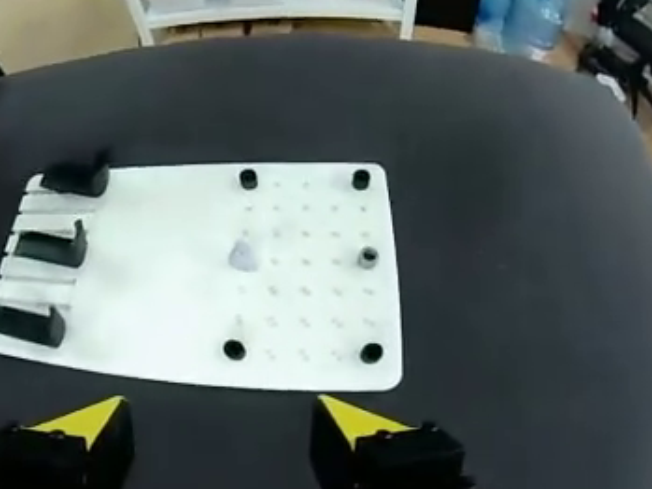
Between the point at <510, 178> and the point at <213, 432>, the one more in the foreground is the point at <213, 432>.
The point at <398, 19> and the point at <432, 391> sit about 165.3 centimeters from each other.
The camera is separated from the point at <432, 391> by 22.6 centimeters.
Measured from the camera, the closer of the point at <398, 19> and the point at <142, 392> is the point at <142, 392>.
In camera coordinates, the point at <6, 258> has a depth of 23.7 centimeters.
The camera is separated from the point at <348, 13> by 144.1 centimeters.
